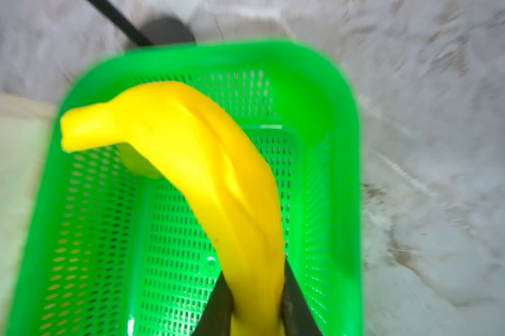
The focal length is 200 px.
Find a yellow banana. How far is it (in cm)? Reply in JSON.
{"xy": [196, 160], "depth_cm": 6.0}
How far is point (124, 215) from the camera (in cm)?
24.1
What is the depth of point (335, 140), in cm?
14.2
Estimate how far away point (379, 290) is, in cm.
19.5
